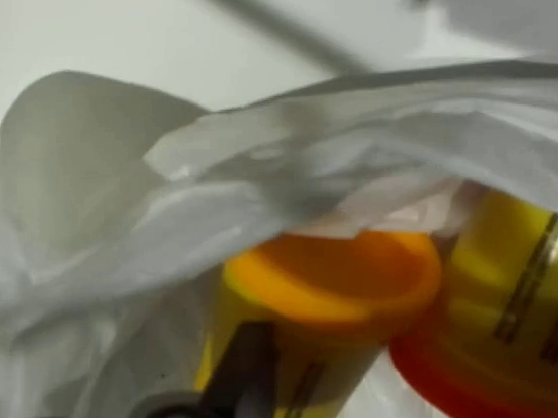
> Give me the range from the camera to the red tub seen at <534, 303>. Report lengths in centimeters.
~14.5cm.
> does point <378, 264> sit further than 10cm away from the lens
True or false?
True.
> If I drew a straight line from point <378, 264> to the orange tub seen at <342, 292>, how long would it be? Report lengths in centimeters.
~1.3cm.
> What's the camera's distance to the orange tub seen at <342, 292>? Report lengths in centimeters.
~15.0cm.
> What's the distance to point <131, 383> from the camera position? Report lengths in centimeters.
~21.4cm.
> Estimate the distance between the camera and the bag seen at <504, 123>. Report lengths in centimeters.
~12.6cm.
